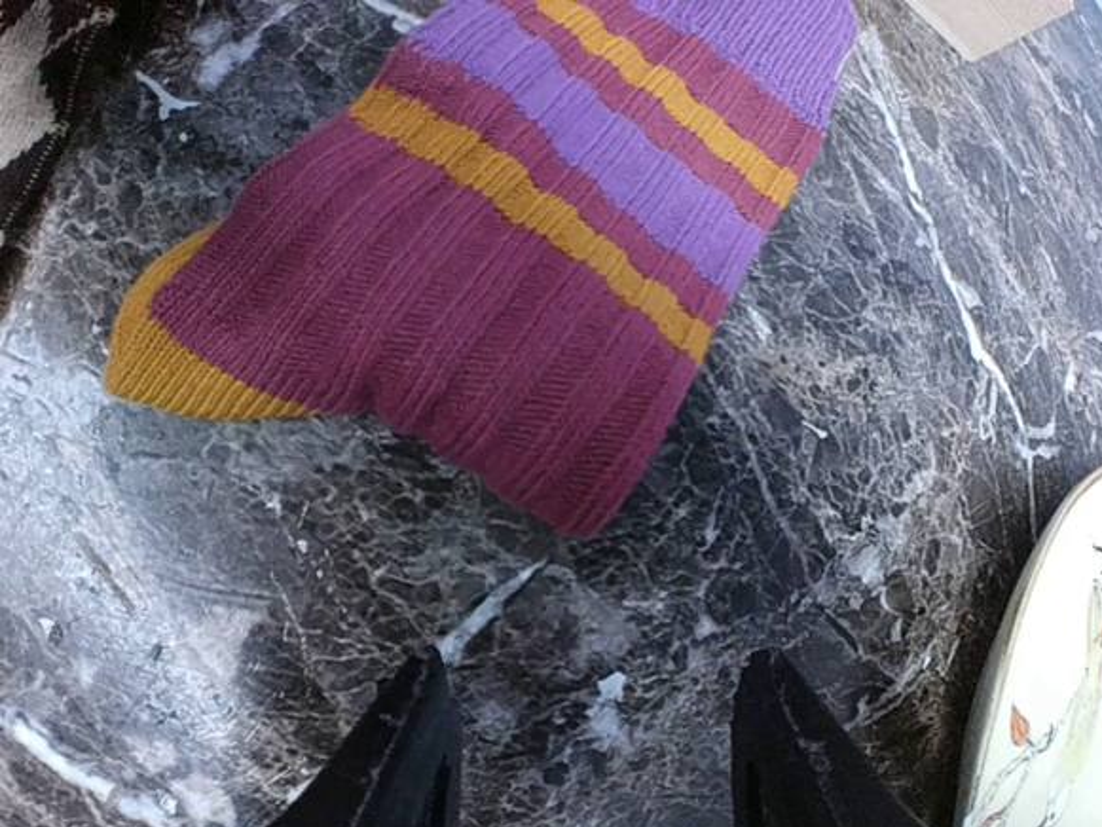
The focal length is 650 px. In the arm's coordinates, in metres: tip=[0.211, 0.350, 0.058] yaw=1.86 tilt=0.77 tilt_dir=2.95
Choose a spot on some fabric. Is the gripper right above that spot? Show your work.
Fabric: at (499, 260)
Where the gripper would land: (500, 623)
Gap right in the image ≈ -0.007 m
Gap up in the image ≈ 0.063 m
Image right, in the arm's axes = (cos(yaw), sin(yaw)) = (cos(1.86), sin(1.86)) = (-0.285, 0.958)
Image up, in the arm's axes = (-sin(yaw), cos(yaw)) = (-0.958, -0.285)
Move = gap right × image right + gap up × image up = -0.007 × (-0.285, 0.958) + 0.063 × (-0.958, -0.285) = (-0.058, -0.025) m
Goal = tip + move = (0.211, 0.350) + (-0.058, -0.025) = (0.153, 0.325) m
Distance to move = √((-0.058)² + (-0.025)²) = 0.063 m
Lined up (within 0.02 m)? 0.063 ≥ 0.02, so no
